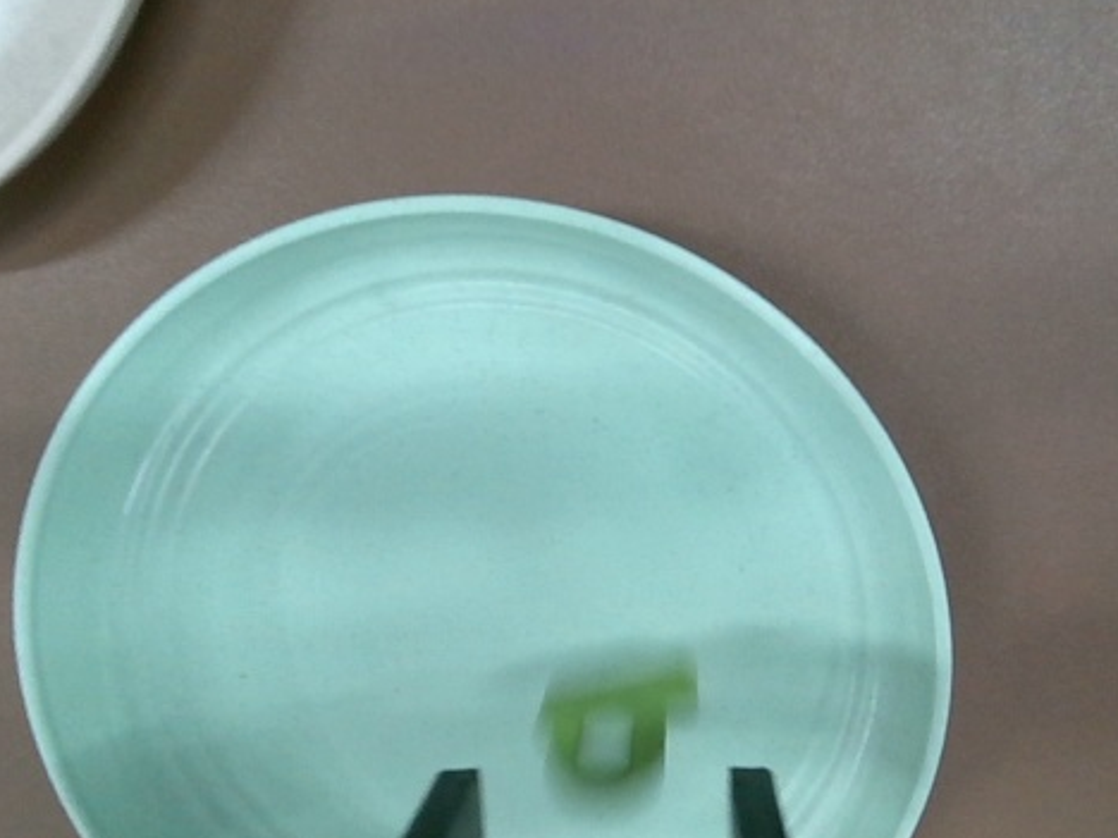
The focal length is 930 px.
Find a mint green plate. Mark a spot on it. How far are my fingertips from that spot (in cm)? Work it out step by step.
Where the fingertips would meet: pixel (603, 812), depth ≈ 16.4 cm
Mint green plate: pixel (438, 466), depth ≈ 20.7 cm
Forward = object depth - fingertip depth = 20.7 - 16.4 = 4.3 cm
Right of the fingertips ≈ -4.0 cm
Down from the fingertips ≈ -6.2 cm
Straight-line distance = sqrt(forward^2 + right^2 + down^2) = sqrt(4.3^2 + (-4.0)^2 + (-6.2)^2) = 8.5 cm
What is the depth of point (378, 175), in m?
0.199
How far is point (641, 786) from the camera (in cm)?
22.2
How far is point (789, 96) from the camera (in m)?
0.192
